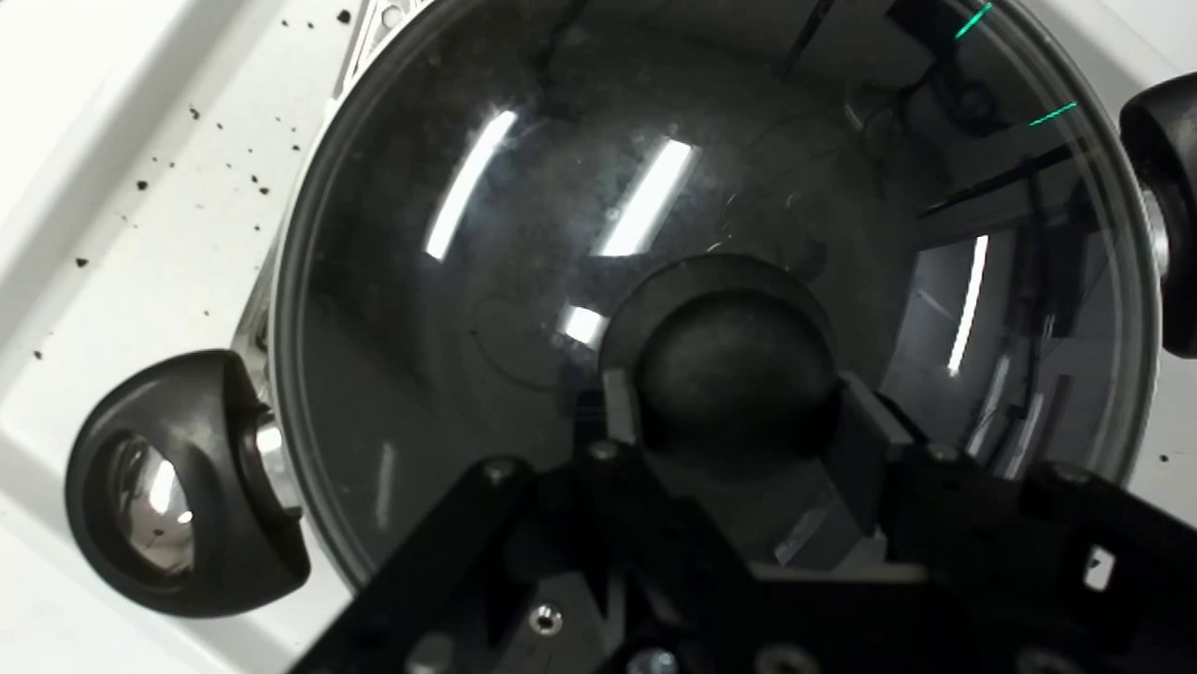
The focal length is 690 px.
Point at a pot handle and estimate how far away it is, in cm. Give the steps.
Position in the image: (223, 486)
Edge pixels: (134, 375), (219, 617)
Size in the image = sqrt((219 - 134)**2 + (617 - 375)**2) = 256 px
Physical size ~ 7.8 cm
Depth = focal length * physical size / size in the image = 690 * 7.8 / 256 = 21.0 cm
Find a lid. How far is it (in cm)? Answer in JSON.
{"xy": [440, 365], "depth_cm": 21.5}
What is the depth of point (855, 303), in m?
0.214
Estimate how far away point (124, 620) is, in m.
0.335
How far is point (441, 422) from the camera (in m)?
0.216
